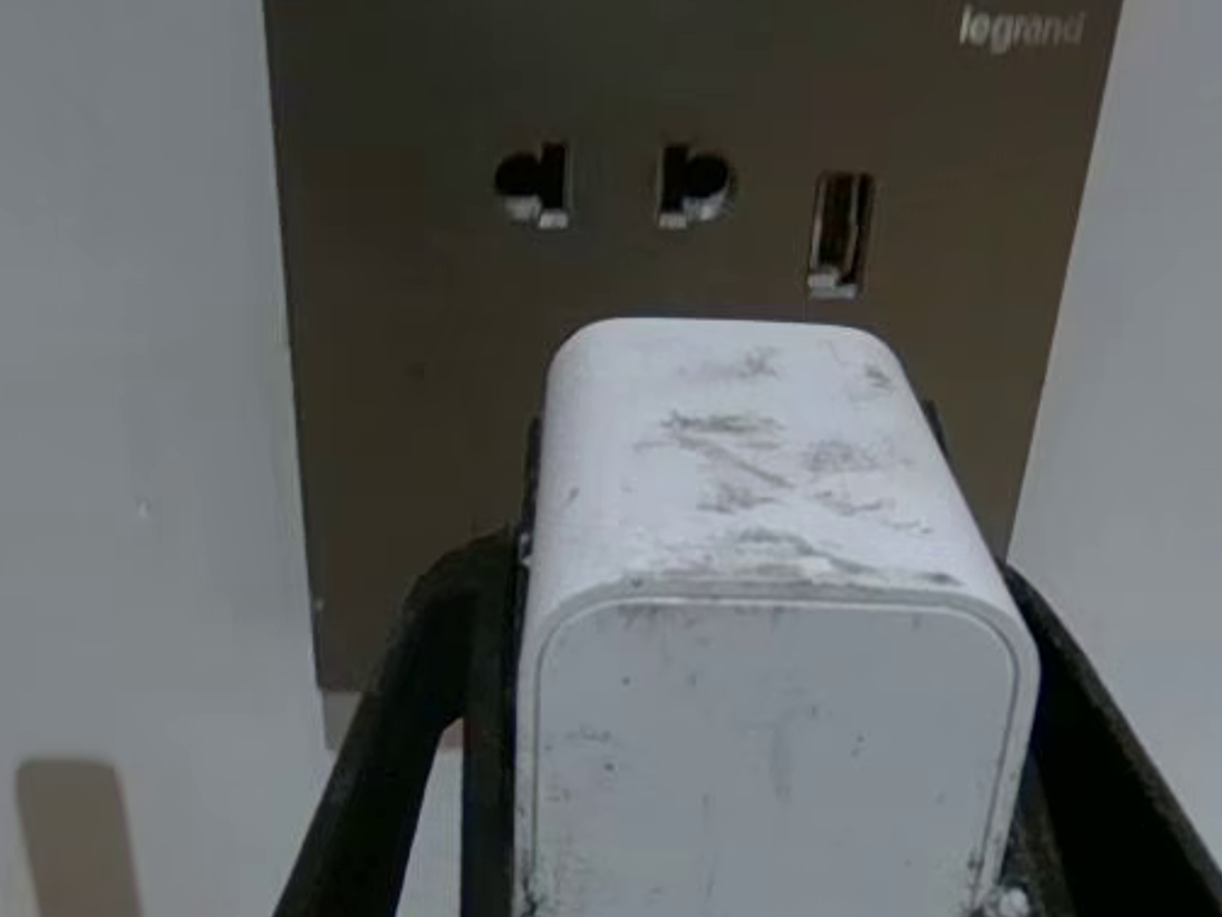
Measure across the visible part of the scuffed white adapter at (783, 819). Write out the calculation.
True span ≈ 2.9 cm
Endpoints: (516, 816), (1013, 823)
Span in the image = √((1013 − 516)² + (823 − 816)²) = 497 px
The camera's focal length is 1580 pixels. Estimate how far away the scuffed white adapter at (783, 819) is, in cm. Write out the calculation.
Distance from the camera = focal length × true span / span in the image = 1580 × 2.9 / 497 = 9.2 cm
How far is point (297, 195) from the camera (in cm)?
16.9
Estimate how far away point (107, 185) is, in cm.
17.7
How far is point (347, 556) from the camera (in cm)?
19.3
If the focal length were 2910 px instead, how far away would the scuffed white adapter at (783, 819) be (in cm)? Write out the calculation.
Distance from the camera = focal length × true span / span in the image = 2910 × 2.9 / 497 = 17.0 cm
